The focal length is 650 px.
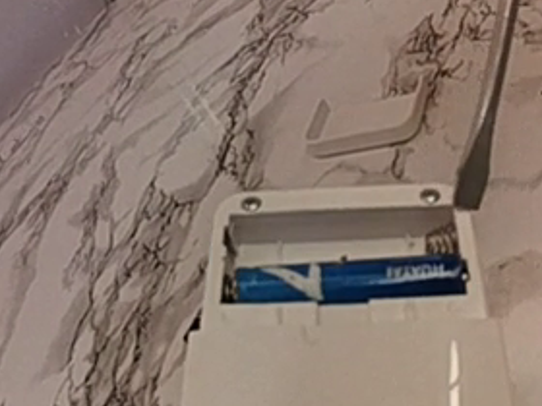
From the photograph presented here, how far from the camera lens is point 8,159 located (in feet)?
1.841

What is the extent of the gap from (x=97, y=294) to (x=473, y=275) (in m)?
0.241

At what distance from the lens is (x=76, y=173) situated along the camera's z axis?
1.469 feet

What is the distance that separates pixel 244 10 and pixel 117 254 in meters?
0.254

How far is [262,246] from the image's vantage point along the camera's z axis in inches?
5.30

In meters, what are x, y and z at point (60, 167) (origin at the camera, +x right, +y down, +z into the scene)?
(-0.156, -0.028, 0.472)

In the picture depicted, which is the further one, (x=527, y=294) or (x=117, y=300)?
(x=117, y=300)

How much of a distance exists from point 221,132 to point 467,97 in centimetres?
14.8

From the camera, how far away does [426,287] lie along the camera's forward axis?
11.6cm

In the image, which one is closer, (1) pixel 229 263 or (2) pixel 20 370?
(1) pixel 229 263

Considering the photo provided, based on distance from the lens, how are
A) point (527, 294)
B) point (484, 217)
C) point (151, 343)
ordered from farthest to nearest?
point (151, 343), point (484, 217), point (527, 294)

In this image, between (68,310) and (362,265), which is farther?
(68,310)

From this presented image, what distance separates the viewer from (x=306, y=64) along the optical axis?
1.247 feet

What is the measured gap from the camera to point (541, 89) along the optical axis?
0.846ft

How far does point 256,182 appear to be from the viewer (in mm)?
314

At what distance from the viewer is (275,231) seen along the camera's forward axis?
0.439 feet

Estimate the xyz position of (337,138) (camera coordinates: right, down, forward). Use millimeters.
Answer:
(30, -30, 299)

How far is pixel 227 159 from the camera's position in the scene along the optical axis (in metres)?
0.345

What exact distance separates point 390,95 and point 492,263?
12.9 centimetres

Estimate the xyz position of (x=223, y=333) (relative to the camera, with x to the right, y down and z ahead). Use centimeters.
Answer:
(-0.8, 2.2, 11.1)

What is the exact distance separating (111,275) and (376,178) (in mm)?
144

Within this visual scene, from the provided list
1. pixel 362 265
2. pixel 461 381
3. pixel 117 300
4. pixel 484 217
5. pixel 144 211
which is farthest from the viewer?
pixel 144 211

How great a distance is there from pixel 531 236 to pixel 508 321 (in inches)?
1.35
